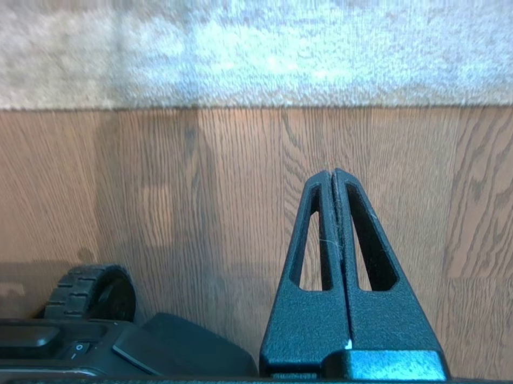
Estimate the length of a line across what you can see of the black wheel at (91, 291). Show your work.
Real size ≈ 11.6 cm
Endpoints: (53, 290), (134, 293)
Size in pixels = √((134 − 53)² + (293 − 290)²) = 81 px
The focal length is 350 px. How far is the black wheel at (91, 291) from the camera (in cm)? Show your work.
Distance = focal length × real size ÷ size in pixels = 350 × 11.6 ÷ 81 = 50.1 cm
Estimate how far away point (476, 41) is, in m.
0.451
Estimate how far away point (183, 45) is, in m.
0.461
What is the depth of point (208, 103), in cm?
48.3
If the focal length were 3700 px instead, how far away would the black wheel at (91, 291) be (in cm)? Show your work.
Distance = focal length × real size ÷ size in pixels = 3700 × 11.6 ÷ 81 = 529.9 cm
